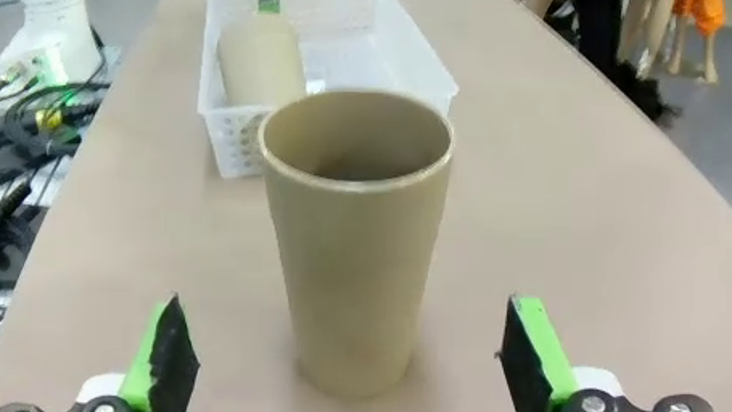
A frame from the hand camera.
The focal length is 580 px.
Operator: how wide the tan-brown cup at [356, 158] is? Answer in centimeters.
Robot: 7.0
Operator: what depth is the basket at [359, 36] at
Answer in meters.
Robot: 0.736
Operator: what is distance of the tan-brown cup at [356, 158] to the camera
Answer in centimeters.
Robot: 30.3
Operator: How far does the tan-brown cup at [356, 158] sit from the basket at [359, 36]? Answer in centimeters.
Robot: 45.5
